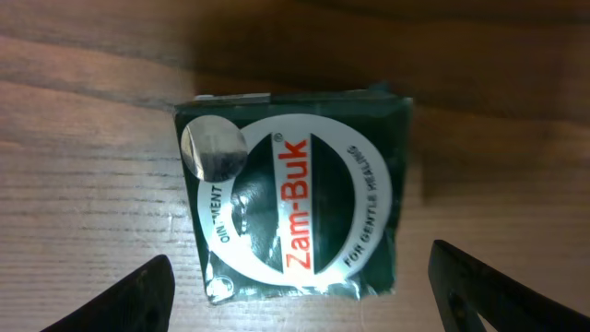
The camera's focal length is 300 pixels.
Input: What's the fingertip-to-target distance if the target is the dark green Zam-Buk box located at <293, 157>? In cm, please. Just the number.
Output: 4
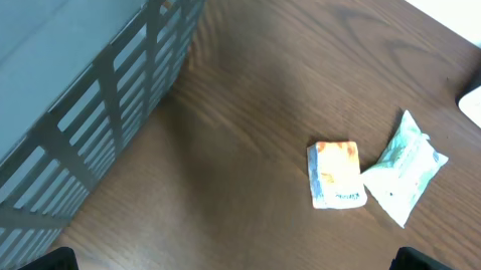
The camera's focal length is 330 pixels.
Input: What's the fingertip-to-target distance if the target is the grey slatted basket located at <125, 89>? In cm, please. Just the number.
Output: 14
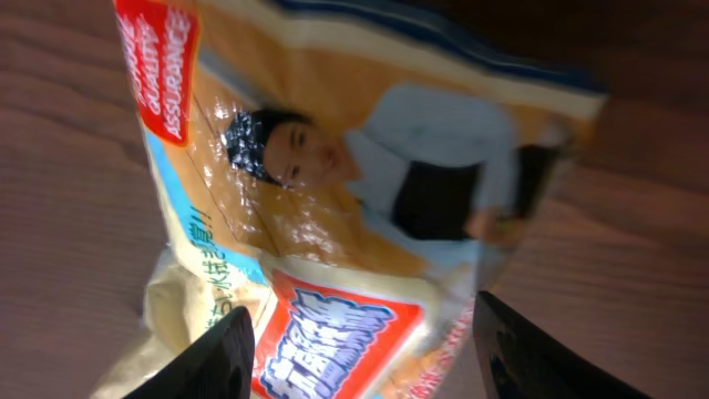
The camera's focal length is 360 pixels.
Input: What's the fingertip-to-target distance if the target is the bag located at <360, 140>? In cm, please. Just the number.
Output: 5
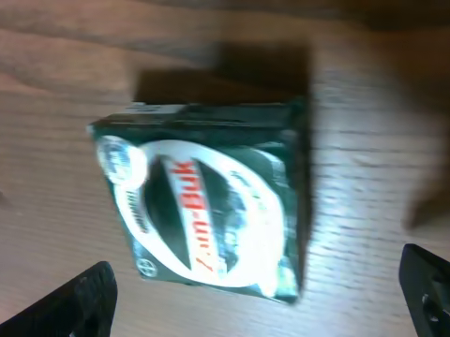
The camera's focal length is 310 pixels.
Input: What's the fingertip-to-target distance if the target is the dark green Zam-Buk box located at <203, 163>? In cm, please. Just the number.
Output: 4
